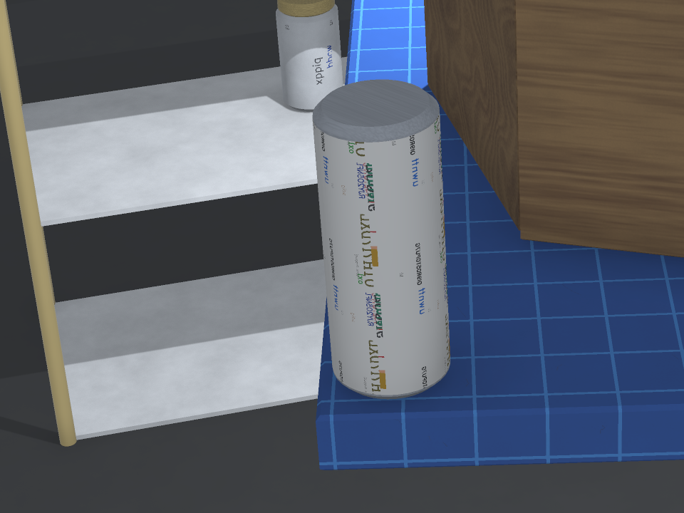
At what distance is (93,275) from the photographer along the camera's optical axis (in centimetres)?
239.3

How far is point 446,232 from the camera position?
3.178ft

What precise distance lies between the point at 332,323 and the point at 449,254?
12.9cm

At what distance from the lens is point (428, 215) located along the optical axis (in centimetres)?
80.3

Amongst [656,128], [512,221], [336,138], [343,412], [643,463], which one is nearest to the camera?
[336,138]

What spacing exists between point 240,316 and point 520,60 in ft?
4.585

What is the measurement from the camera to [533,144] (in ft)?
3.030

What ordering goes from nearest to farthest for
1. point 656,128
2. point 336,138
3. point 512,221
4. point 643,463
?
point 336,138, point 656,128, point 512,221, point 643,463

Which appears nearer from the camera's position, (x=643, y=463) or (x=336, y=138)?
(x=336, y=138)

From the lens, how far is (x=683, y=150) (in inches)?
35.38

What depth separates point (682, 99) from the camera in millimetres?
886

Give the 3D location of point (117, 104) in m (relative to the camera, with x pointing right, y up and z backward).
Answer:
(-0.256, 0.173, -2.180)

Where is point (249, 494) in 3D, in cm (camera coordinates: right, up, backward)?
(-9.6, -24.6, -198.4)

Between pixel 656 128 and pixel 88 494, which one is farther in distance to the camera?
pixel 88 494

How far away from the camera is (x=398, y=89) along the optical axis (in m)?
0.806

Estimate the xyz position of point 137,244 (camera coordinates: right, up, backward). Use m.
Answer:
(-0.261, 0.015, -2.453)

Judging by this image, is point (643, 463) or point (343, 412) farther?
point (643, 463)

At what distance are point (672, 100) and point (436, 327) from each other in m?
0.162

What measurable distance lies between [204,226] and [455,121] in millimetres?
1438

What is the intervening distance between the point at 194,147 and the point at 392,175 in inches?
51.32

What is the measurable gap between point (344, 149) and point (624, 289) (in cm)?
19.5

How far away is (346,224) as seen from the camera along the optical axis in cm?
80.0

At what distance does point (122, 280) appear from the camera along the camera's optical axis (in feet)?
7.802
